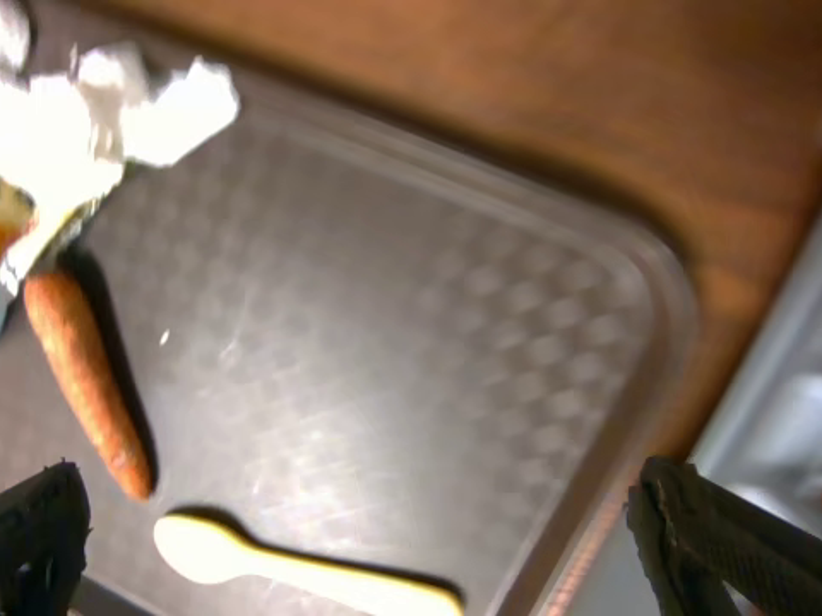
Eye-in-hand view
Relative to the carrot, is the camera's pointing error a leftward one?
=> no
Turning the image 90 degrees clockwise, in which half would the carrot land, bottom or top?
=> top
